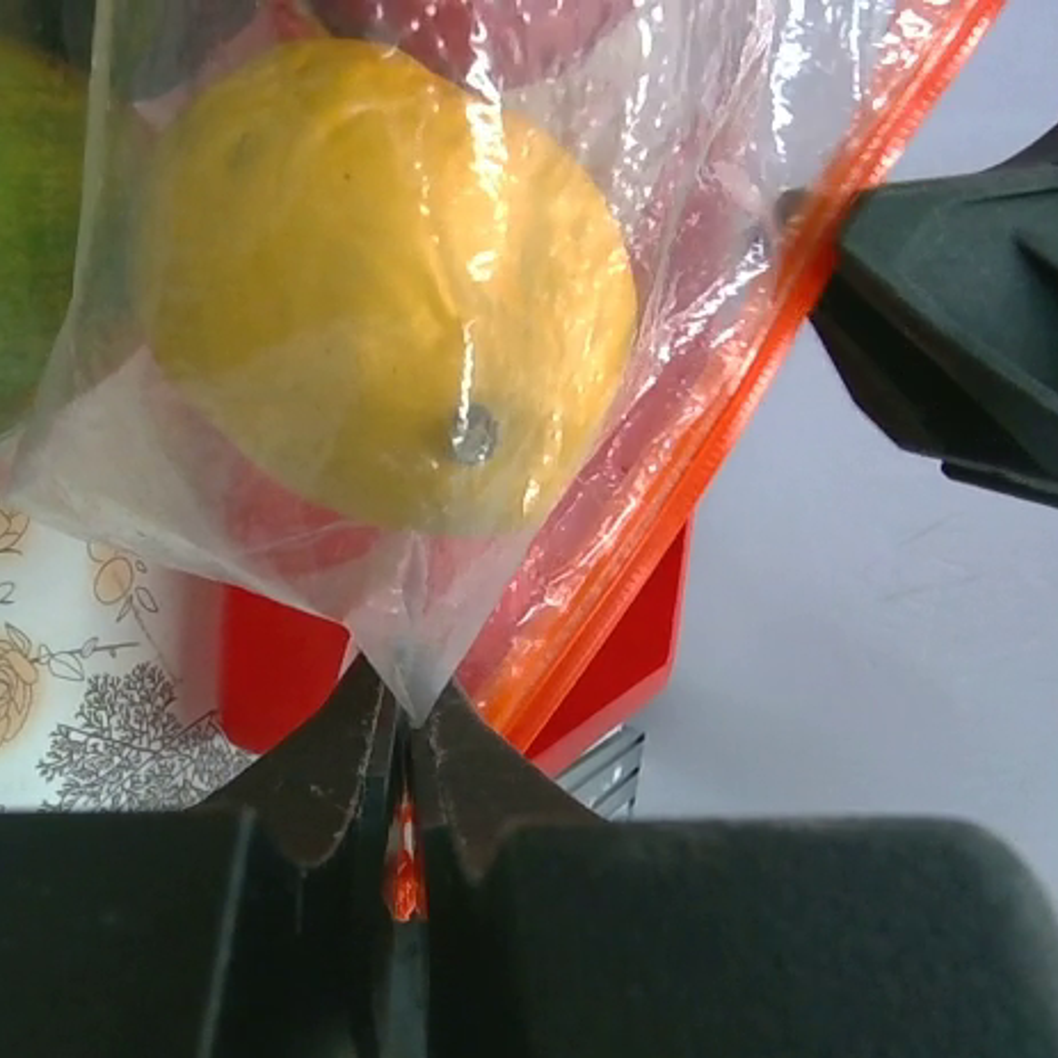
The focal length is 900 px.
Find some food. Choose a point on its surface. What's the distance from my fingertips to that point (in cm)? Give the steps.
Where the fingertips would meet: at (403, 665), depth ~ 14.9 cm
Food: at (387, 279), depth ~ 9.1 cm
Ahead = object depth - fingertip depth = 9.1 - 14.9 = -5.8 cm
Right of the fingertips ~ -0.1 cm
Down from the fingertips ~ -4.6 cm
Straight-line distance = sqrt(ahead**2 + right**2 + down**2) = sqrt((-5.8)**2 + (-0.1)**2 + (-4.6)**2) = 7.4 cm
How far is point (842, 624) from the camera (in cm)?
69.8
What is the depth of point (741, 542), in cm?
72.8
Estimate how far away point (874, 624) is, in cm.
68.7
